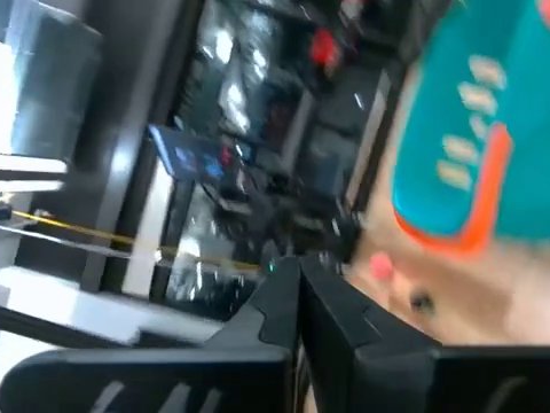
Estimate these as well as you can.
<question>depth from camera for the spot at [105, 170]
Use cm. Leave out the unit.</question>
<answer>354.2</answer>
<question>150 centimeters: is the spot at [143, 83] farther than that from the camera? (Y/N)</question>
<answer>Y</answer>
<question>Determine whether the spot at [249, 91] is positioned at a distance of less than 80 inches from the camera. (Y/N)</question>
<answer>N</answer>
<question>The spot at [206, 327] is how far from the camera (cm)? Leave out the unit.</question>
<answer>366.8</answer>
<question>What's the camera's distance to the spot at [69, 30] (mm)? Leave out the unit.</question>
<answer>2961</answer>
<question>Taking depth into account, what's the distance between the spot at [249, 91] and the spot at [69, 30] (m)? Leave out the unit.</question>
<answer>1.648</answer>
